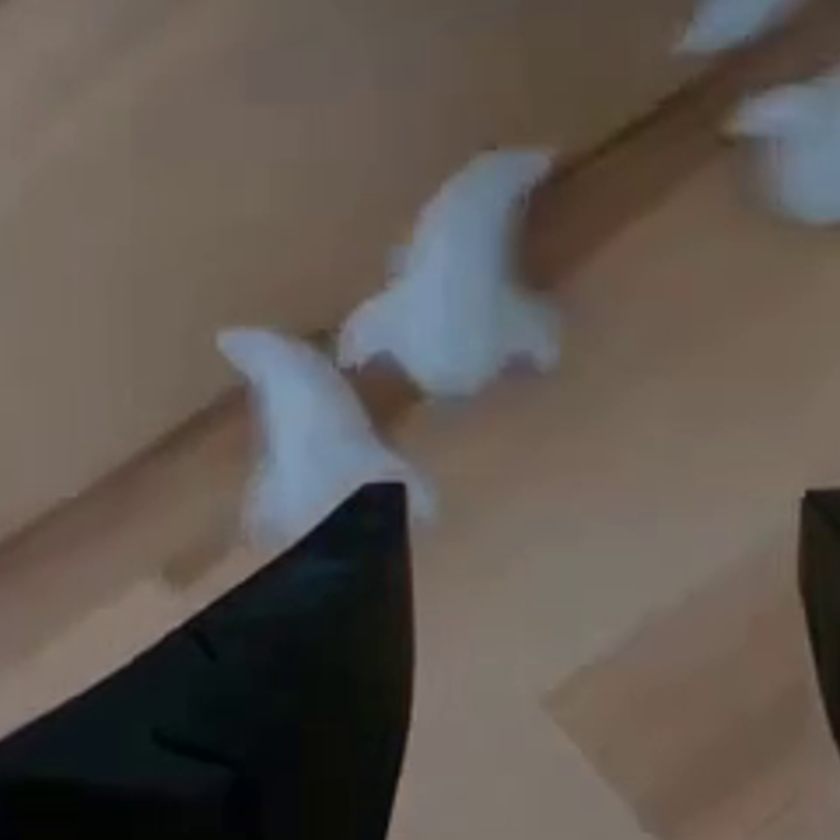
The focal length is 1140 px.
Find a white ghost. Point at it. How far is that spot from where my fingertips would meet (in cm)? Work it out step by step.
Where the fingertips would meet: at (637, 551), depth: about 11.0 cm
White ghost: at (449, 320), depth: about 14.1 cm
Ahead = object depth - fingertip depth = 14.1 - 11.0 = 3.1 cm
Right of the fingertips: about -2.0 cm
Down from the fingertips: about -2.3 cm
Total distance = sqrt(ahead^2 + right^2 + down^2) = sqrt(3.1^2 + (-2.0)^2 + (-2.3)^2) = 4.3 cm
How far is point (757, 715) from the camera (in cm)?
15.6
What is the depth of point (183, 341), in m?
0.145
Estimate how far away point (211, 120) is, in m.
0.140
